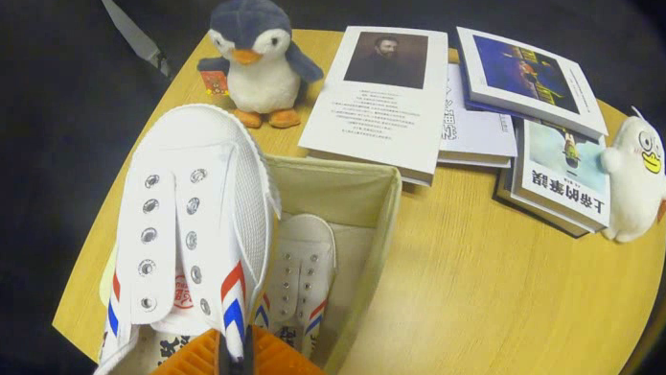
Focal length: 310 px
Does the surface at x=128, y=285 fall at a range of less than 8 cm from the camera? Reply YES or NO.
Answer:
NO.
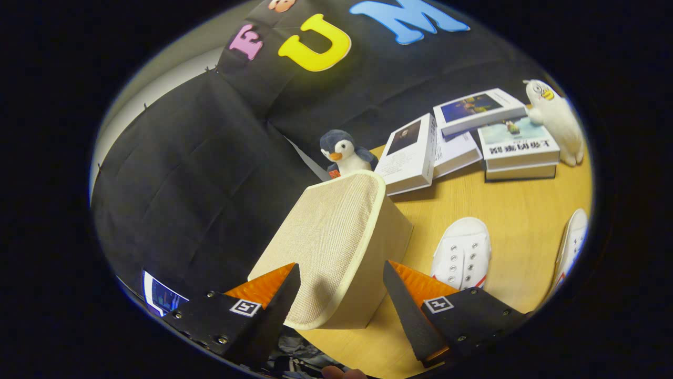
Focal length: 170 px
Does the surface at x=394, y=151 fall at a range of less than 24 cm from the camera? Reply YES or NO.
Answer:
NO.
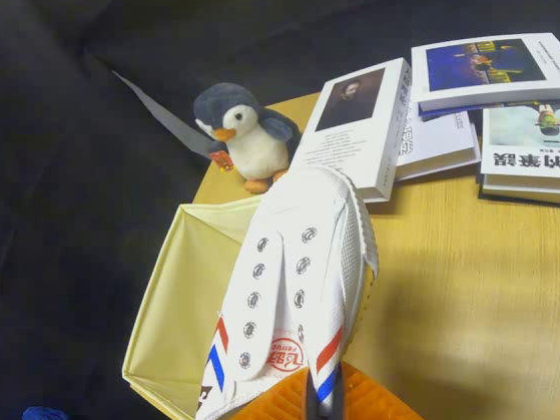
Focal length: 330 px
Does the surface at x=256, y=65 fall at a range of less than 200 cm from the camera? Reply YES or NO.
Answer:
YES.
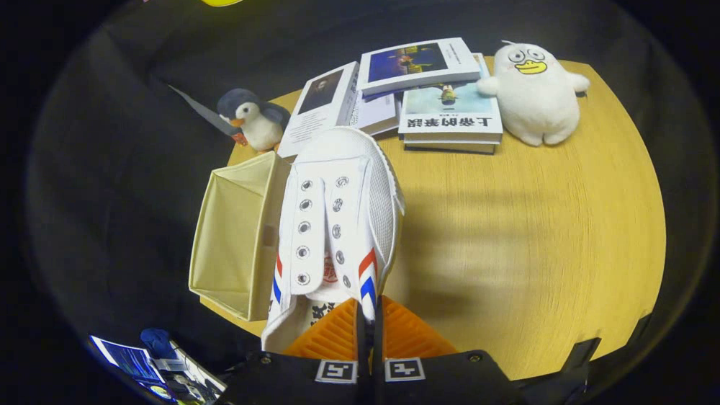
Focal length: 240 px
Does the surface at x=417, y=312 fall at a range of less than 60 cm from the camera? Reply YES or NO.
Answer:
YES.
